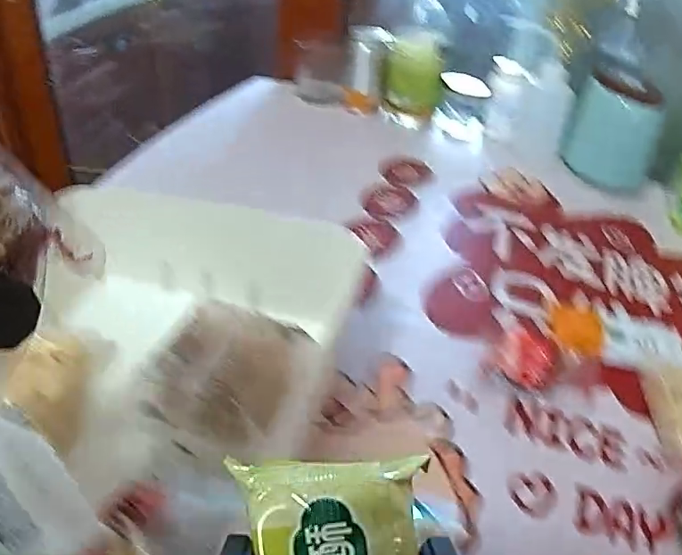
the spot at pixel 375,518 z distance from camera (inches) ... 4
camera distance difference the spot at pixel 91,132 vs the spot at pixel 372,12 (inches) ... 13
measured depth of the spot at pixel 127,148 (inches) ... 41
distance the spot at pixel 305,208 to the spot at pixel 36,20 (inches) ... 32
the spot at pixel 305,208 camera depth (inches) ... 21
